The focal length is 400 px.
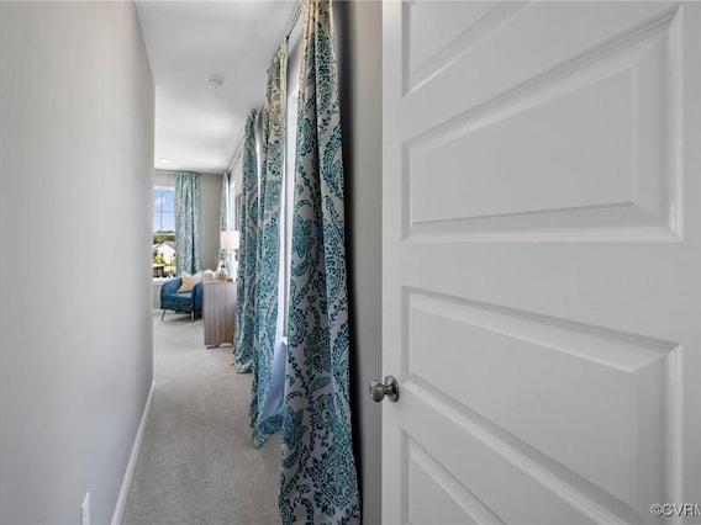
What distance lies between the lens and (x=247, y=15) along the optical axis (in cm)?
236

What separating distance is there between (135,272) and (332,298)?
4.93 ft

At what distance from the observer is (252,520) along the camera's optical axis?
70.7 inches

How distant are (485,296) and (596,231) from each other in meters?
0.22

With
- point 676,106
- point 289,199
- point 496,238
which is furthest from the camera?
point 289,199

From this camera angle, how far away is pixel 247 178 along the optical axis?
364 centimetres

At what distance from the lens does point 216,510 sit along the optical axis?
72.4 inches

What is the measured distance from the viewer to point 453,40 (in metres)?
0.79

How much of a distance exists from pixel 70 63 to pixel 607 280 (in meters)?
1.47

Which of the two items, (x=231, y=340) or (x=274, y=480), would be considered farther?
(x=231, y=340)

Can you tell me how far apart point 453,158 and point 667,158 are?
377 millimetres

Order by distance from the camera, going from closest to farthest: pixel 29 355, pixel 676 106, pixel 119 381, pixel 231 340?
pixel 676 106 → pixel 29 355 → pixel 119 381 → pixel 231 340

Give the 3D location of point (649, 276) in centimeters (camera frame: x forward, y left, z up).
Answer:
(47, -34, -2)

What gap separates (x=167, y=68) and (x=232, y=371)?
2.76 metres

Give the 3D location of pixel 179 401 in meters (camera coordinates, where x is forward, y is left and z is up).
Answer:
(3.12, 1.37, -1.11)

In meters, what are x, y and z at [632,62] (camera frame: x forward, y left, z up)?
(0.50, -0.34, 0.24)

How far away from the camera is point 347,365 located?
1534mm

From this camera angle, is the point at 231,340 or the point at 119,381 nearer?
the point at 119,381

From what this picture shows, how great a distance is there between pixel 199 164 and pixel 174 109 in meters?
2.84

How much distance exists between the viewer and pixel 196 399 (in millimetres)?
3162

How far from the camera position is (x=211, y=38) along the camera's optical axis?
262cm

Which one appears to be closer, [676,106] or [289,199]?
[676,106]

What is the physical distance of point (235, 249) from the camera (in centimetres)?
528
